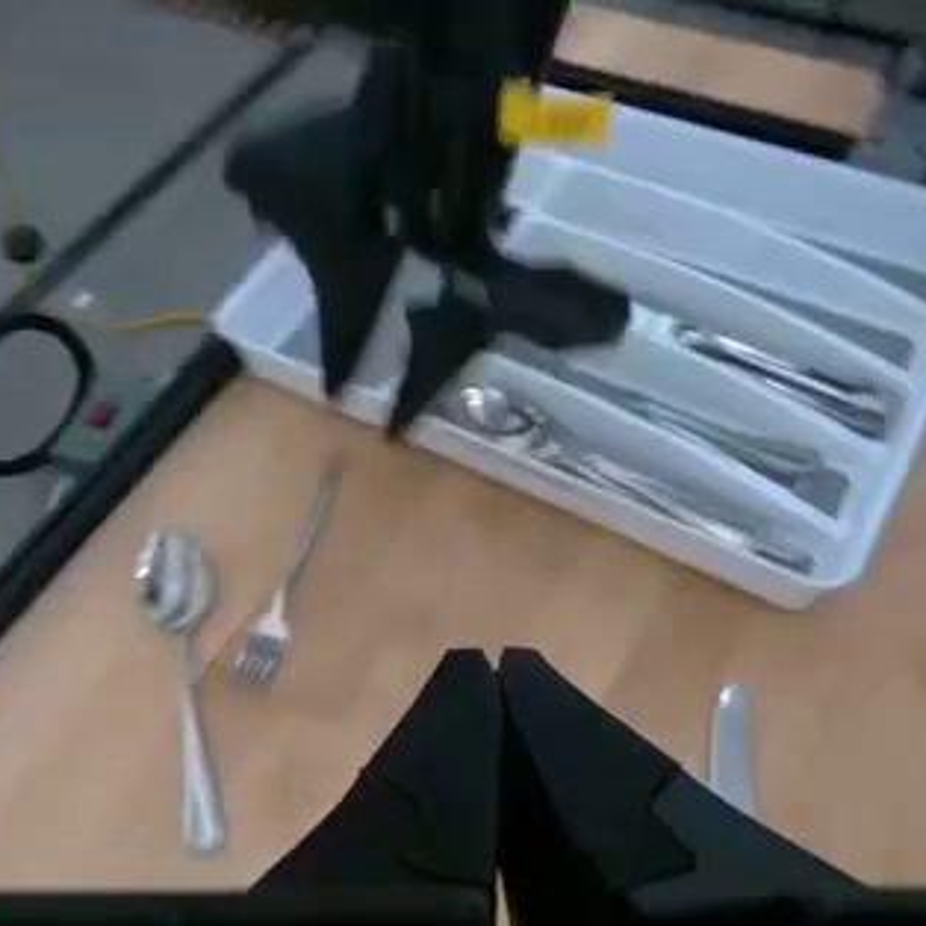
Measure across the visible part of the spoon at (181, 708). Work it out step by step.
Physical size ≈ 16.8 cm
Endpoints: (173, 528), (187, 841)
Size in pixels = √((187 − 173)² + (841 − 528)²) = 313 px
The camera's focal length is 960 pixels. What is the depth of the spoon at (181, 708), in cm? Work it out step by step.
Depth = focal length × physical size ÷ size in pixels = 960 × 16.8 ÷ 313 = 51.5 cm
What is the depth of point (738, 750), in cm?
45.5
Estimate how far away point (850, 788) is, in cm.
44.2
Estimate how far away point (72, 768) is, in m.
0.48
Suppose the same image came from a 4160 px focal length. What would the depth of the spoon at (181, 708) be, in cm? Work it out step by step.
Depth = focal length × physical size ÷ size in pixels = 4160 × 16.8 ÷ 313 = 223.3 cm
